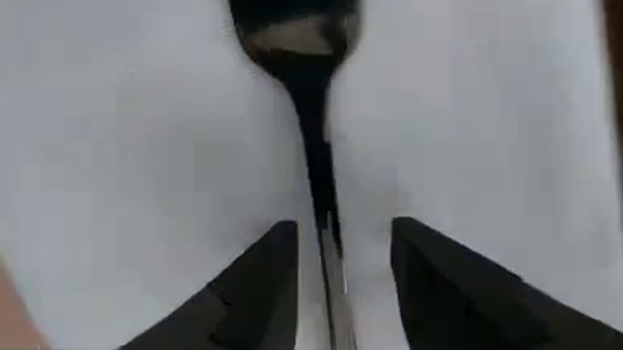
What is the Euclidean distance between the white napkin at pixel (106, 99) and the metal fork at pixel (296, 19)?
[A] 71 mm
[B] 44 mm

B

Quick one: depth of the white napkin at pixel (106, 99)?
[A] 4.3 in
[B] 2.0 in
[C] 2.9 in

A

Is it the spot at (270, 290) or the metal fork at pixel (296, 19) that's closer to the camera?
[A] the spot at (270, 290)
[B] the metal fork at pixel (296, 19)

A

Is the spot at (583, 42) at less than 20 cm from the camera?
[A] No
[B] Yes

B

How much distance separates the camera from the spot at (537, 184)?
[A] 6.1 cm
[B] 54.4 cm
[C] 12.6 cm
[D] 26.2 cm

C

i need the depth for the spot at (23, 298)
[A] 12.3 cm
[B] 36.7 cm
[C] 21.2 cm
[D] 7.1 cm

A

